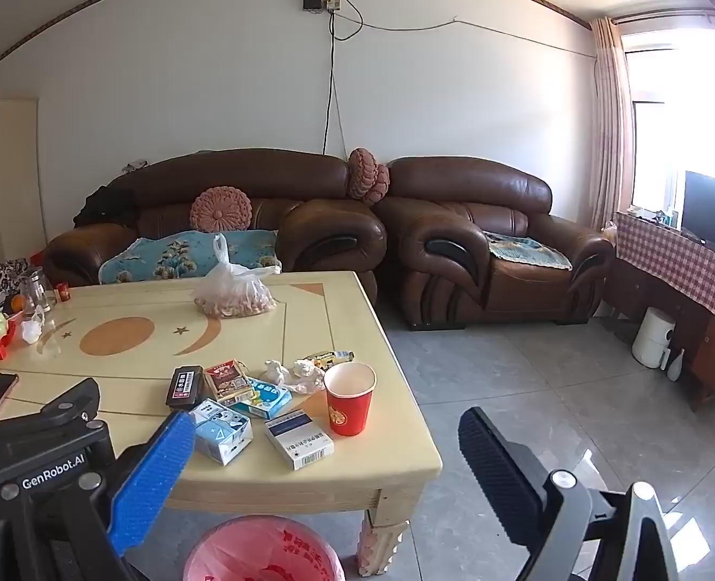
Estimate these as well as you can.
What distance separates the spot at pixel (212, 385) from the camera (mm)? ~458 mm
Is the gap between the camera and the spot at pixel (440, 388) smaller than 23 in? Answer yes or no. no
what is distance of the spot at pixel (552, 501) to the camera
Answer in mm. ~69 mm
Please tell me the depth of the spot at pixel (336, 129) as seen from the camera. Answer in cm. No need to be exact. ~210 cm
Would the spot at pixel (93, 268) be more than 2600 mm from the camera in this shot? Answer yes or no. no
